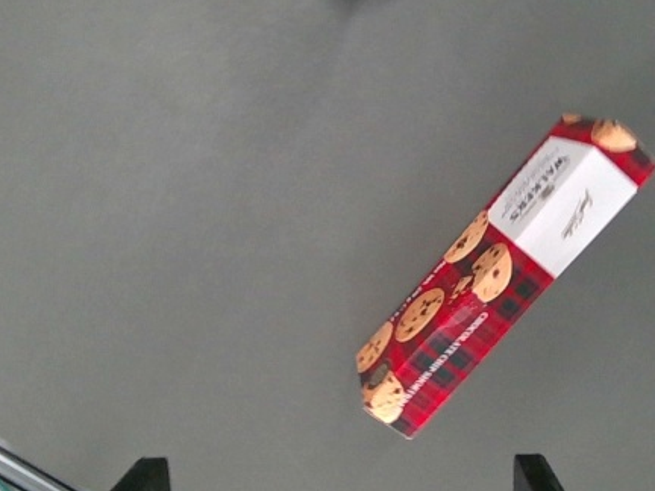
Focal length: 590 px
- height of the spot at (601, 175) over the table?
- around 8.3 centimeters
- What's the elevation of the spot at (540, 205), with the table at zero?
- around 8.0 centimeters
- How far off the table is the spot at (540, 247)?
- around 8.7 centimeters
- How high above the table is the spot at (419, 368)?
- around 8.8 centimeters
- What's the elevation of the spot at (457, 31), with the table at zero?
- around 0.0 centimeters
